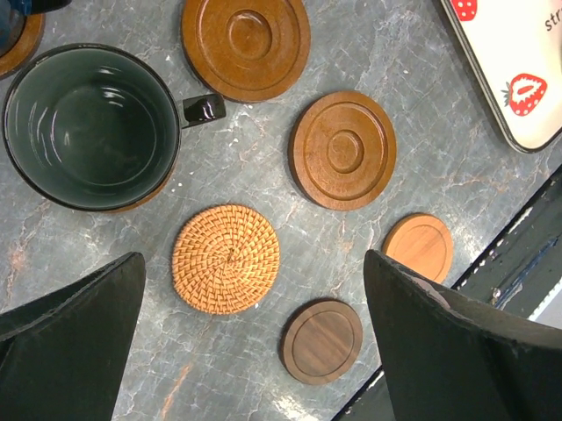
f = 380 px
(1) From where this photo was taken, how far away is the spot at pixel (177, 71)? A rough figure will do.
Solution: 299 mm.
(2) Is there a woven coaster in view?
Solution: Yes.
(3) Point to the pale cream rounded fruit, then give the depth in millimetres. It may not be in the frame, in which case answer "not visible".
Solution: not visible
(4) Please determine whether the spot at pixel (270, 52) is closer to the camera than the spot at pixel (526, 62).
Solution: Yes.
